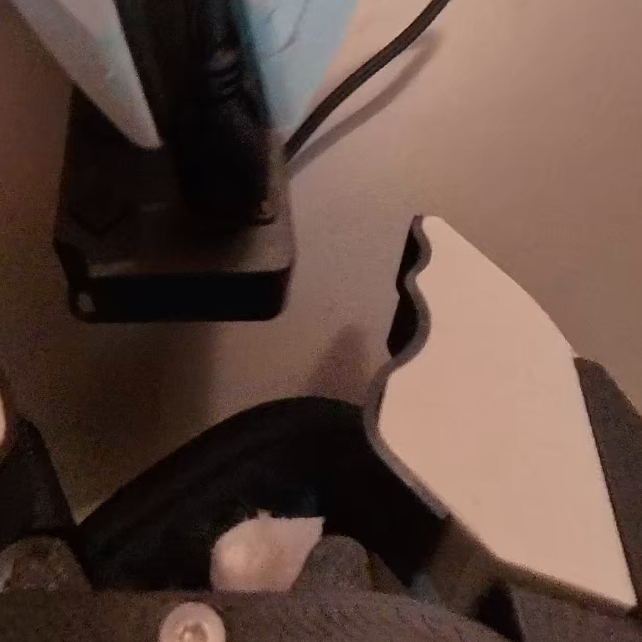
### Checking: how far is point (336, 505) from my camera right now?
0.148 m

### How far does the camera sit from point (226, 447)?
0.149 m

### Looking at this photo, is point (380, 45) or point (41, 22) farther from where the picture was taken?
Point (380, 45)

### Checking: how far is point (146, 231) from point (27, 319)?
0.085 m

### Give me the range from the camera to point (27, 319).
0.154 m

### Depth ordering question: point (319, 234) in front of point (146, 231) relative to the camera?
Nope

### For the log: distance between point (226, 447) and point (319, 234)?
0.067 m

